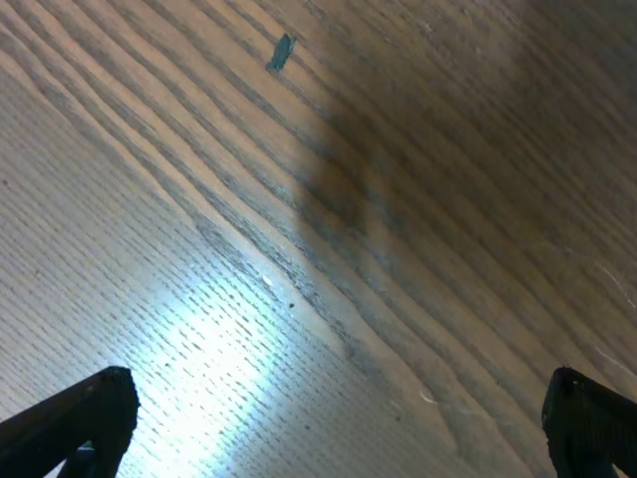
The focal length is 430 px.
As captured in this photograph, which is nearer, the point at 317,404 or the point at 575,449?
the point at 575,449

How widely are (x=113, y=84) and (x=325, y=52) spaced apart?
0.277 ft

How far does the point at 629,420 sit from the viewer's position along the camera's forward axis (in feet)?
0.210

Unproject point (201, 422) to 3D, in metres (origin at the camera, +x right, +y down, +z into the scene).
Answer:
(-0.051, 0.080, 0.188)

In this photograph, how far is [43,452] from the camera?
0.072 m

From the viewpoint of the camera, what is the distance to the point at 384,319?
0.176 m

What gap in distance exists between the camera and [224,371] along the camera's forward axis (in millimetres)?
184

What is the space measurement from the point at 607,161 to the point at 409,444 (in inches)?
5.49

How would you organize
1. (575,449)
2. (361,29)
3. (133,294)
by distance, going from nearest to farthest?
(575,449) < (361,29) < (133,294)

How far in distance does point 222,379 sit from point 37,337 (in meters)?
0.082

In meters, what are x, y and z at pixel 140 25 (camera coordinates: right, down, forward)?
(-0.069, -0.082, 0.168)

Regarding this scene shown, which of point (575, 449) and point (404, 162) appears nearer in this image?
point (575, 449)

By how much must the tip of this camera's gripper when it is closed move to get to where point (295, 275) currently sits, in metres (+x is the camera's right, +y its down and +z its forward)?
(-0.011, -0.019, 0.081)

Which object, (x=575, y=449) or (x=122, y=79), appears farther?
(x=122, y=79)

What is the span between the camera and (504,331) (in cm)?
17.3

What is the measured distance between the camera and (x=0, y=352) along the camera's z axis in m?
0.191

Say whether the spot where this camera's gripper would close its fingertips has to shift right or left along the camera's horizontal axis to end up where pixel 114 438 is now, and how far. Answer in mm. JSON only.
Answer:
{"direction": "left", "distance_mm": 45}

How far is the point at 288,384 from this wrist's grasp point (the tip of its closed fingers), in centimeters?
9.3

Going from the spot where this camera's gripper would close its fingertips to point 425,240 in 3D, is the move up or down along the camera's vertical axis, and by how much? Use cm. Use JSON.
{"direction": "up", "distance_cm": 3.3}

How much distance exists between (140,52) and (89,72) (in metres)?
0.022

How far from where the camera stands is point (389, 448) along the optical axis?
0.600 ft

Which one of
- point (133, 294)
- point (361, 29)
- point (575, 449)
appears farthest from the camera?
point (133, 294)

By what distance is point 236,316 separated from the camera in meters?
0.180

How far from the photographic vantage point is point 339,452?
185 millimetres

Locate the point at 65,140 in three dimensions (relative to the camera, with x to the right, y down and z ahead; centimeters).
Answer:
(-10.2, -4.0, 17.6)

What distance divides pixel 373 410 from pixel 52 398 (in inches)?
5.21

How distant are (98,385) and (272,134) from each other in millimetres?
111
